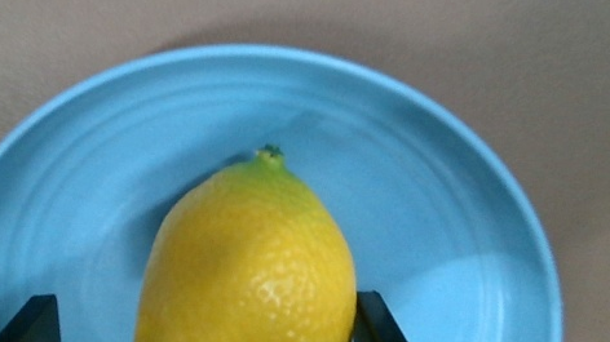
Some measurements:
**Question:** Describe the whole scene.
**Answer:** A yellow lemon with a greenish stem end sits on a round blue plate, which rests on a plain brownish surface. Two dark gripper tips show at the bottom of the view, one on either side of the fruit.

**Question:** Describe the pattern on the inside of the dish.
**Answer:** Concentric circular ridges

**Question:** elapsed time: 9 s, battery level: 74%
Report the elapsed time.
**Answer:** 9 s

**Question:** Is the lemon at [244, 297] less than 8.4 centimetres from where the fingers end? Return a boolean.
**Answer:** true

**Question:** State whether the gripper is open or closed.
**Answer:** The gripper is open.

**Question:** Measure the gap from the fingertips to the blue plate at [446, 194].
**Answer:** Estimated at 8.4 centimetres.

